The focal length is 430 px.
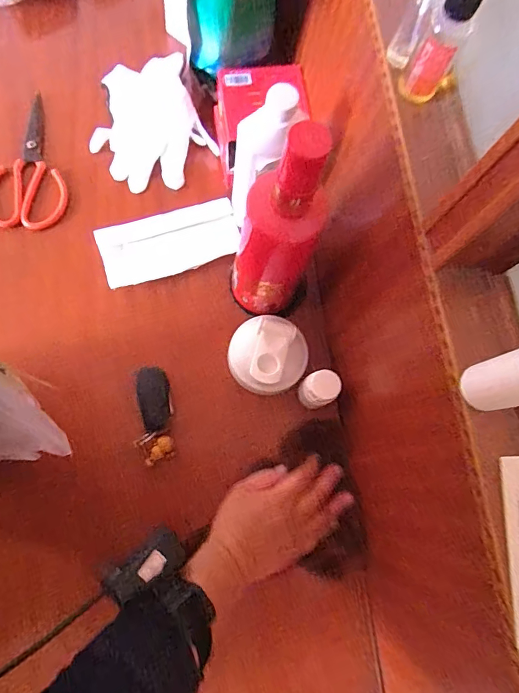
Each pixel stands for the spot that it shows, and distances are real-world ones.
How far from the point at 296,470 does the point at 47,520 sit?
27.8 centimetres

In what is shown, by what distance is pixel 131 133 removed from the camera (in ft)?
1.800

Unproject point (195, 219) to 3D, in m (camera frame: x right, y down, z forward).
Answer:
(-0.082, -0.159, 0.540)

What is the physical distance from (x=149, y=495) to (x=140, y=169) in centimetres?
40.6

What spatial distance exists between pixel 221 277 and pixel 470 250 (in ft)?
0.974

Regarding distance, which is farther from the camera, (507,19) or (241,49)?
(241,49)

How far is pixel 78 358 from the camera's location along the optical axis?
0.484m

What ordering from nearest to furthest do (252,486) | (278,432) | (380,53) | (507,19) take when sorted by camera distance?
(507,19)
(380,53)
(252,486)
(278,432)

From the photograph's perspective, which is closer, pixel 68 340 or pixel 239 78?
pixel 68 340

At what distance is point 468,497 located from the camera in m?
0.279

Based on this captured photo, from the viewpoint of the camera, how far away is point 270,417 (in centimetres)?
49.8

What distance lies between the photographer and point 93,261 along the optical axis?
50.6cm

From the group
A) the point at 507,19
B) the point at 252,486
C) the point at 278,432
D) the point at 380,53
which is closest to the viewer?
the point at 507,19

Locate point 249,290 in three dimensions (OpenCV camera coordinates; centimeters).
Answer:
(-1.3, -6.2, 47.6)

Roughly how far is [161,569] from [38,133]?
54.8 cm

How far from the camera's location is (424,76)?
1.042 feet

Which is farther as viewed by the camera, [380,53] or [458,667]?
[380,53]

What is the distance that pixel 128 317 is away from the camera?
49.1 centimetres

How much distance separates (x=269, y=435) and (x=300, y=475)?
0.061 metres

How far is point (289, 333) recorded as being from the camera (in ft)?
1.560

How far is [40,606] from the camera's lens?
402 millimetres

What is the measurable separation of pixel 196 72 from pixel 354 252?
12.90 inches

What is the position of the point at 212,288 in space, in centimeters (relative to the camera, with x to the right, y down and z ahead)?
(-5.8, -7.0, 51.4)
